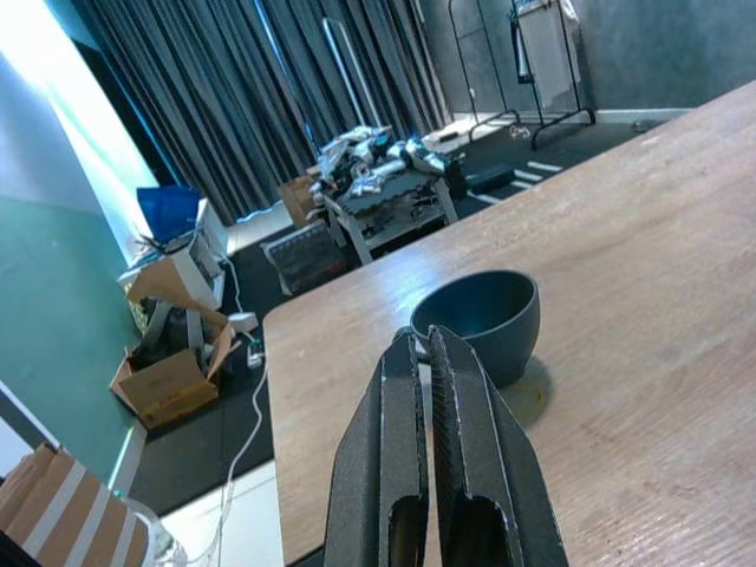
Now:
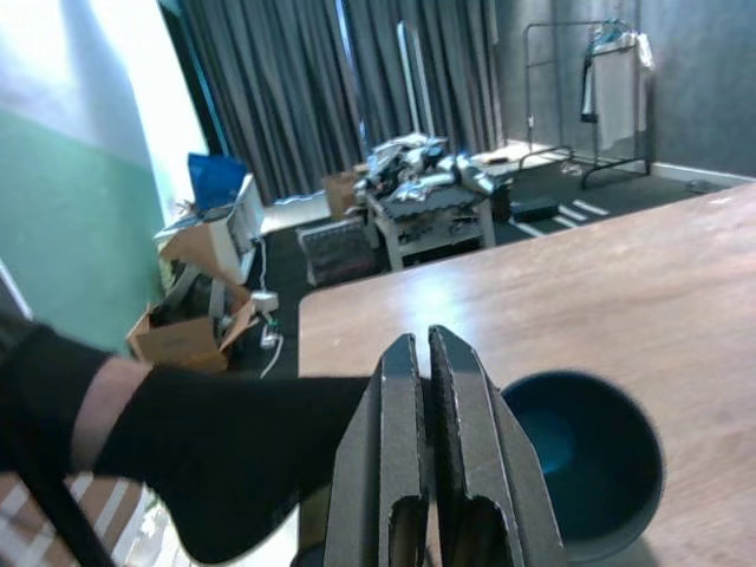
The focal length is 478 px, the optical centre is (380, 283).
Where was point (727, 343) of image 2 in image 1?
[667, 280]
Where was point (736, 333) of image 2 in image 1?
[674, 269]
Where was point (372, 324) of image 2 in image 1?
[335, 328]
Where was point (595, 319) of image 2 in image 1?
[545, 281]
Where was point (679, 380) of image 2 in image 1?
[627, 326]
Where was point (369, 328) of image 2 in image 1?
[332, 334]
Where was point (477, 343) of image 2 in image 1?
hidden
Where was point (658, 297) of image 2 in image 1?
[601, 247]
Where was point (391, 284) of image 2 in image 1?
[350, 284]
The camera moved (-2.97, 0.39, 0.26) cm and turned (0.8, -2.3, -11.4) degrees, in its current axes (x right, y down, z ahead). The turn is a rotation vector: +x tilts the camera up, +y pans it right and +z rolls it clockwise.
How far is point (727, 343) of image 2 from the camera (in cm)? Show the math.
Same point in image 1: (667, 280)
Lens distortion: small
Without the rotation = (667, 280) rotated by (-0.8, 2.3, 11.4) degrees = (688, 347)
Parallax in x = 688 − 727 = -39 px
Pixels from centre = 688 − 380 = 308 px
Depth = (focal length × move right − pixels from centre × move ahead) / parallax = (478 × (-2.97) − 308 × 0.26) / (-39) = (-1419.66 − 80.08) / (-39) = -1499.74 / (-39) = 38.5 cm
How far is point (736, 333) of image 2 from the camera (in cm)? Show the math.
Same point in image 1: (674, 269)
Lens distortion: small
Without the rotation = (674, 269) rotated by (-0.8, 2.3, 11.4) degrees = (697, 337)
Parallax in x = 697 − 736 = -39 px
Pixels from centre = 697 − 380 = 317 px
Depth = (focal length × move right − pixels from centre × move ahead) / parallax = (478 × (-2.97) − 317 × 0.26) / (-39) = (-1419.66 − 82.42) / (-39) = -1502.08 / (-39) = 38.5 cm
